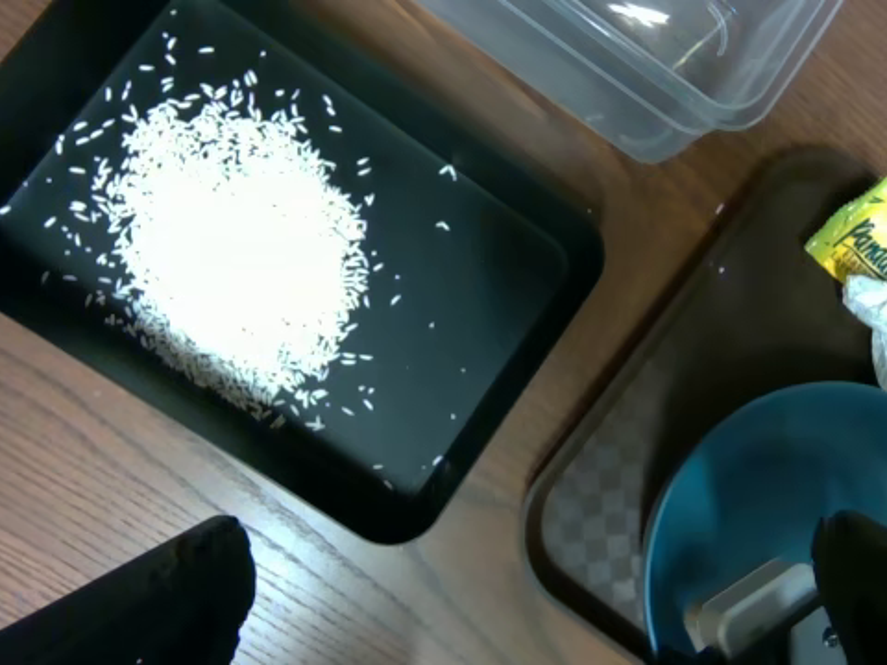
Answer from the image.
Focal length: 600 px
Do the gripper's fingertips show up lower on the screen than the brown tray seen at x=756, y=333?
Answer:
yes
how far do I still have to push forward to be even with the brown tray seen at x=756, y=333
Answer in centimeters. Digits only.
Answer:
23.9
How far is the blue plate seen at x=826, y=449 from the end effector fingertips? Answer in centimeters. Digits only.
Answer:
30.1
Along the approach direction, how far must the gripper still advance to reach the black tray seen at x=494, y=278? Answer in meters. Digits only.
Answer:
0.235
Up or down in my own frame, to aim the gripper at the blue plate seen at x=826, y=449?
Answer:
down
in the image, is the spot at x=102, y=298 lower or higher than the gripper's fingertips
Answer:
higher
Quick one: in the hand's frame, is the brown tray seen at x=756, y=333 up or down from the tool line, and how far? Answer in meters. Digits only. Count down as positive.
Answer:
0.079
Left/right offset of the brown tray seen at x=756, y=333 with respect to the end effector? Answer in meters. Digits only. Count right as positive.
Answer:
0.131
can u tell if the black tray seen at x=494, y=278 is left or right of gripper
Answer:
left
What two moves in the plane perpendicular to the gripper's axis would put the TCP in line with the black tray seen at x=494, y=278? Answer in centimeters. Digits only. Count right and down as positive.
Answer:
(-1.9, 4.4)
